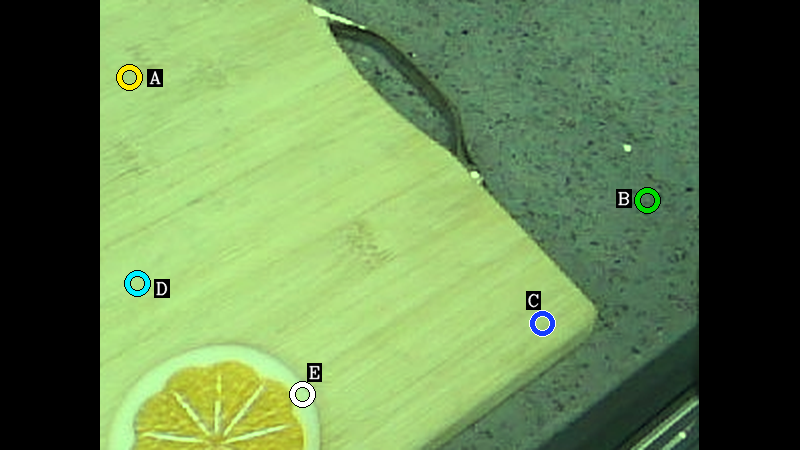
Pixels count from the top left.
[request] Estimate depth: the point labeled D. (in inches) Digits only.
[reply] 12
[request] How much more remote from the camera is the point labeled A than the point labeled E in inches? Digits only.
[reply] 3
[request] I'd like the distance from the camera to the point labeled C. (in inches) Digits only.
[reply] 13
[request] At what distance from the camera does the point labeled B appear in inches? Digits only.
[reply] 14
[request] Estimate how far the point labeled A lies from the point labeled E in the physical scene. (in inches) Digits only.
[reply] 6
